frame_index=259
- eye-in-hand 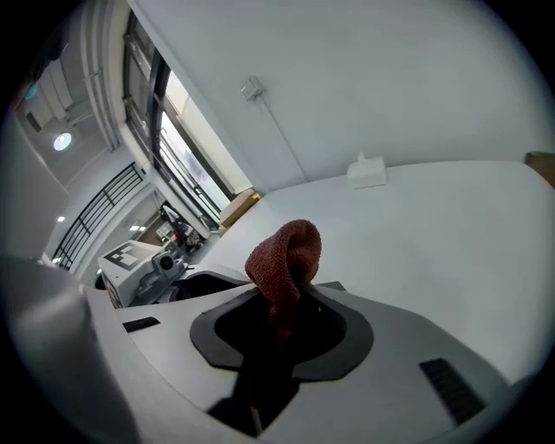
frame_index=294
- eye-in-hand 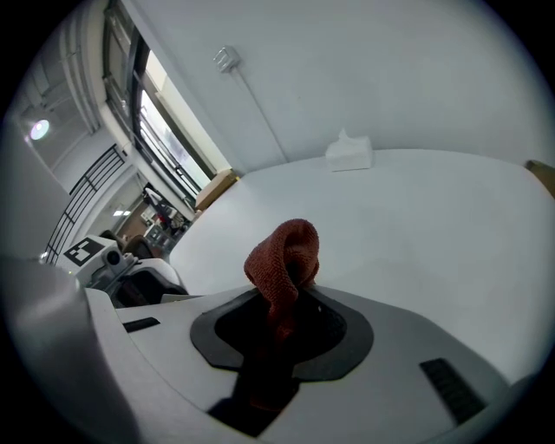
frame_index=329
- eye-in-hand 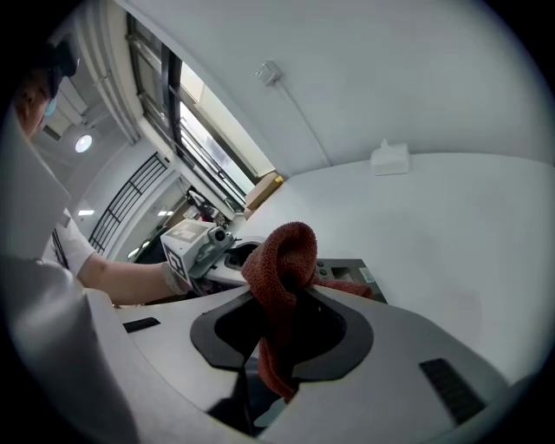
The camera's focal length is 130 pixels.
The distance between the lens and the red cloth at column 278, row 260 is 8.1 cm.
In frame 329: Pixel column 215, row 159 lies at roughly 188.0 cm from the camera.
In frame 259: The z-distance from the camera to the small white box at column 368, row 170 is 29.3 cm.
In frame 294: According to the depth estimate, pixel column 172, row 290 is 9.2 cm from the camera.
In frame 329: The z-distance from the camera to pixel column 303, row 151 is 64.5 cm.
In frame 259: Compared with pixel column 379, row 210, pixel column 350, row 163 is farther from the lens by 22.3 cm.
